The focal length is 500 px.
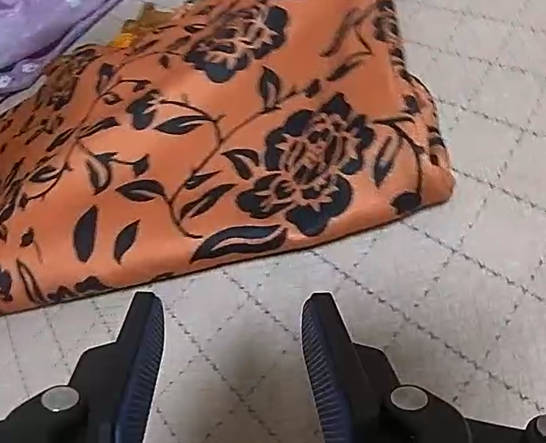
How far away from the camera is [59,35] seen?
1.675ft

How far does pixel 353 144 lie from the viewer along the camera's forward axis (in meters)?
0.204

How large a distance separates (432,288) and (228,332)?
0.294 ft

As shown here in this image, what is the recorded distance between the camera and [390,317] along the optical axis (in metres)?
0.185

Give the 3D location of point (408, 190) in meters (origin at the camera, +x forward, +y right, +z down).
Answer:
(0.190, 0.054, -0.011)

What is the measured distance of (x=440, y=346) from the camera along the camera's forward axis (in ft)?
0.554

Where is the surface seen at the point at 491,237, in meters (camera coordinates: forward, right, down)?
(0.181, 0.086, 0.008)

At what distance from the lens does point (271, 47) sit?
0.258m

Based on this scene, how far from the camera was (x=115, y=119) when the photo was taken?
276mm

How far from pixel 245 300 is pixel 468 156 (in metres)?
0.118

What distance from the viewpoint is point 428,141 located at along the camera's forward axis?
19.9 centimetres

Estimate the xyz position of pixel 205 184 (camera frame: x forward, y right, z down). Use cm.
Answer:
(23.9, -3.3, -1.8)

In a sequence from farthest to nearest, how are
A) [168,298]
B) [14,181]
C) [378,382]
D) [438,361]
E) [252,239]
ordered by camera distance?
[14,181] → [168,298] → [252,239] → [438,361] → [378,382]

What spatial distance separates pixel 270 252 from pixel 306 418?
0.079 metres

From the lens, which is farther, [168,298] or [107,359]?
[168,298]

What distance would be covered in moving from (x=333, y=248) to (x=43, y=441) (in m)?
0.162

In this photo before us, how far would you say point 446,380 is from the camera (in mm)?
161

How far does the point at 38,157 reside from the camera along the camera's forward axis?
0.322 meters

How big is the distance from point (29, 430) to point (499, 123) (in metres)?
0.212

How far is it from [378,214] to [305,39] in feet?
0.364

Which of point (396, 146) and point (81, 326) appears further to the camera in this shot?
point (81, 326)

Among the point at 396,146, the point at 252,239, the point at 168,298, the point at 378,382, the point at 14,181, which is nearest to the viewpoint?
the point at 378,382

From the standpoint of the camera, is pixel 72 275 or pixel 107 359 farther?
pixel 72 275
